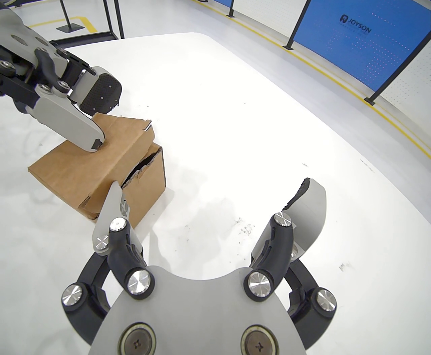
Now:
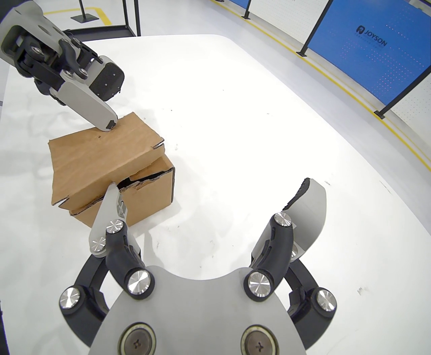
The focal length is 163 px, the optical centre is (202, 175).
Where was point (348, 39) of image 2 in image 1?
[332, 29]
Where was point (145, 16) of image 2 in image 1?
[130, 21]
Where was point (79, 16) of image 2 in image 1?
[65, 26]
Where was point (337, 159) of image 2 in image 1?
[317, 142]
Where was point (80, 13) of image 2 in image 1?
[65, 23]
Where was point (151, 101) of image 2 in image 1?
[127, 99]
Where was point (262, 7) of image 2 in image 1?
[246, 4]
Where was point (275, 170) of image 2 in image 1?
[252, 156]
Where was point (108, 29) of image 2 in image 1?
[93, 36]
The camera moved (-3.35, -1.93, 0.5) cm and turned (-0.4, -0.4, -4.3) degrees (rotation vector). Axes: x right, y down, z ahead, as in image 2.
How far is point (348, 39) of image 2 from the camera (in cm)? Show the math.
Match in image 1: (332, 29)
Lens distortion: too large to triangulate
Depth by eye ≈ 171.5 cm
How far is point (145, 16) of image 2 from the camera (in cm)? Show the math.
Match in image 1: (130, 21)
Lens distortion: too large to triangulate
Depth by eye ≈ 204.3 cm
